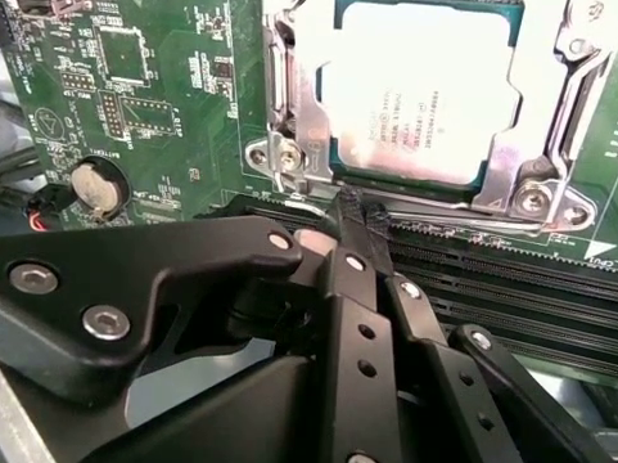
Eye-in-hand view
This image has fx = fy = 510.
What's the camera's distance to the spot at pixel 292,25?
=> 131 millimeters.
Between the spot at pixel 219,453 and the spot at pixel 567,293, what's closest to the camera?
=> The spot at pixel 219,453.
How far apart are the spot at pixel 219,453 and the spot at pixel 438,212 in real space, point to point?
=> 105 millimeters.
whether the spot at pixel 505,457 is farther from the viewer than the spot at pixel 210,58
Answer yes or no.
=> No.
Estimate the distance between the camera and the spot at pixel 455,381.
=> 91 millimeters.
